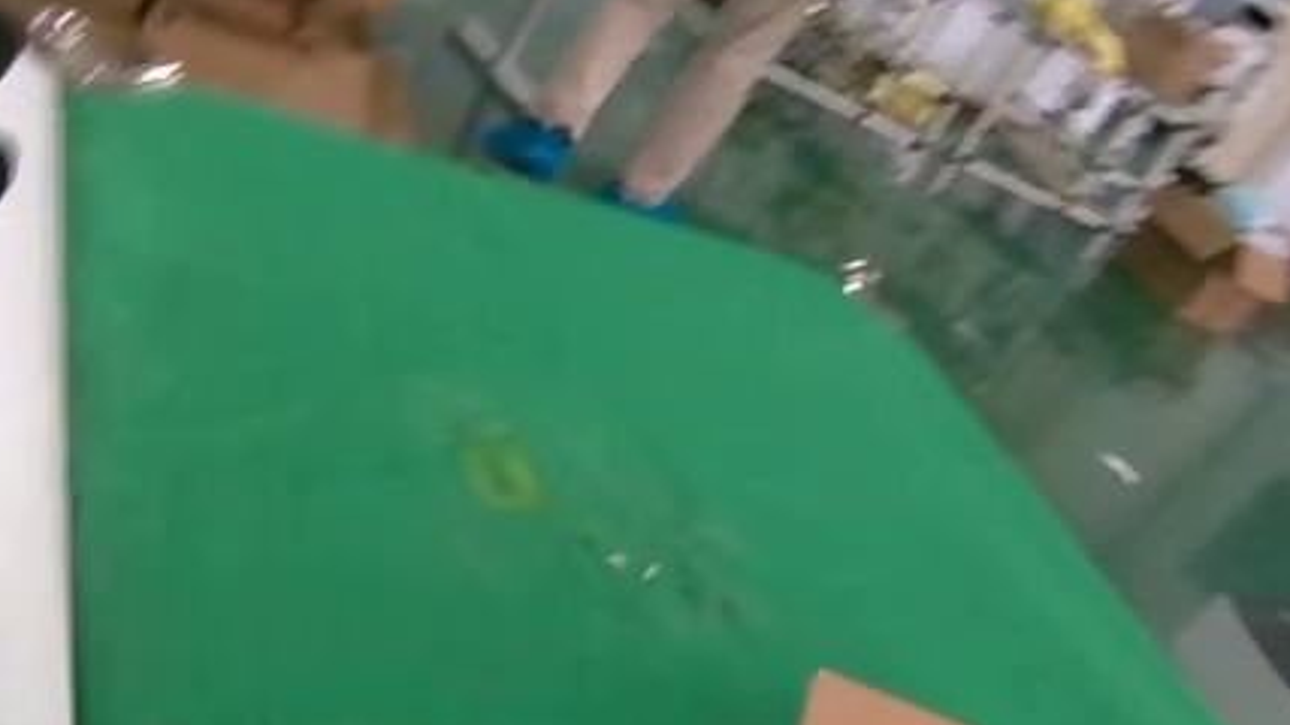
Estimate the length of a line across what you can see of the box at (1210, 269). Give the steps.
Physical span ≈ 58.7 cm
Opposite edges: (1148, 221), (1258, 306)
Apparent span = sqrt((1258 - 1148)^2 + (306 - 221)^2) = 139 px
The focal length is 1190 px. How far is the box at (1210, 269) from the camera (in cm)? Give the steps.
Distance = focal length * physical span / apparent span = 1190 * 58.7 / 139 = 502.5 cm
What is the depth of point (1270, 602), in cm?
225.8
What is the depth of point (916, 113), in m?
4.561
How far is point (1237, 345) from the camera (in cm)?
497.3
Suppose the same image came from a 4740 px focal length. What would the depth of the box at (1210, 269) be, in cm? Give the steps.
Distance = focal length * physical span / apparent span = 4740 * 58.7 / 139 = 2001.7 cm
